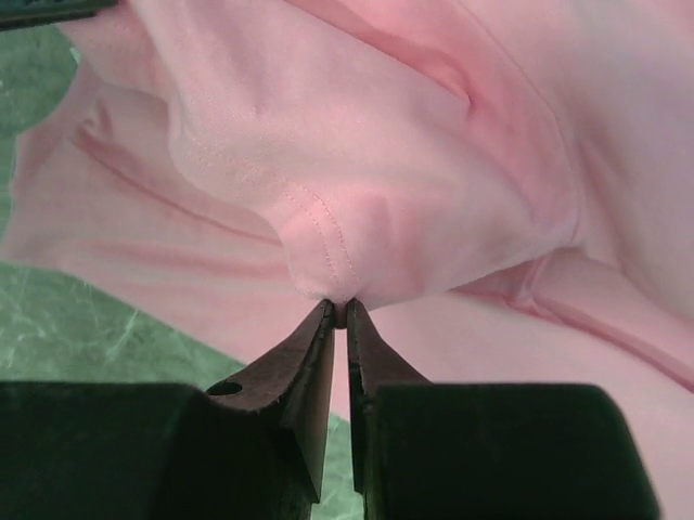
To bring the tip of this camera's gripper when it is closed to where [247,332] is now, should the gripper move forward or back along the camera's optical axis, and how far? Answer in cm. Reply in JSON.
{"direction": "forward", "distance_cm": 8.2}

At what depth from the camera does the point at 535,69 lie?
0.445 feet

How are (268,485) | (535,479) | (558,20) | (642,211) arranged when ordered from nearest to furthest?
(535,479) → (268,485) → (558,20) → (642,211)

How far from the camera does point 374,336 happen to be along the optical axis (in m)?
0.108

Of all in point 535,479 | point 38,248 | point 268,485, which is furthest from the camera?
point 38,248

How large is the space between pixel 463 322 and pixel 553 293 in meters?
0.042

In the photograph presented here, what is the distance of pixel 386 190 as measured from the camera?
0.475ft

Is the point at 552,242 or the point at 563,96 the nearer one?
the point at 563,96

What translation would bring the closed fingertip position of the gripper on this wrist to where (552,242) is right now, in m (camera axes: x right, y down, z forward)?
(0.080, -0.024, 0.012)

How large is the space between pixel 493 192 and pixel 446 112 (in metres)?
0.032

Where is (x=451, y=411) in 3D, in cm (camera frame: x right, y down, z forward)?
(0.7, 1.2, 3.3)

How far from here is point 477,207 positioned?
146 mm

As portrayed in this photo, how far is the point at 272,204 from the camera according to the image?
0.493 ft

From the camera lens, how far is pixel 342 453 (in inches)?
10.23

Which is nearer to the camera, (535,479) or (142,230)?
(535,479)

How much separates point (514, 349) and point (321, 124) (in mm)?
141

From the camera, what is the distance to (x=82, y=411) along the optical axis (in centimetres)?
3.3

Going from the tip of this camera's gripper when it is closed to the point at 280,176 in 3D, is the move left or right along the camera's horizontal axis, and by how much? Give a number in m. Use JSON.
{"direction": "left", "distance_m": 0.021}

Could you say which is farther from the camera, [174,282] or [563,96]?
[174,282]

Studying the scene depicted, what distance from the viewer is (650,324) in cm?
18.7

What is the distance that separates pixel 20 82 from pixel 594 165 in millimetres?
248

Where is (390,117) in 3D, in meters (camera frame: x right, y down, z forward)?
(0.011, -0.046, 0.139)

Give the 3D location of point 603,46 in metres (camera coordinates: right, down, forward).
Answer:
(0.076, -0.065, 0.129)

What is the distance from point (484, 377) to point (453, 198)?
0.368 feet

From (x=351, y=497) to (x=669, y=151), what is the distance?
259 millimetres

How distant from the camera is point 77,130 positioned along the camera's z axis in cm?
19.7

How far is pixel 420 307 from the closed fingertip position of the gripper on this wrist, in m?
0.067
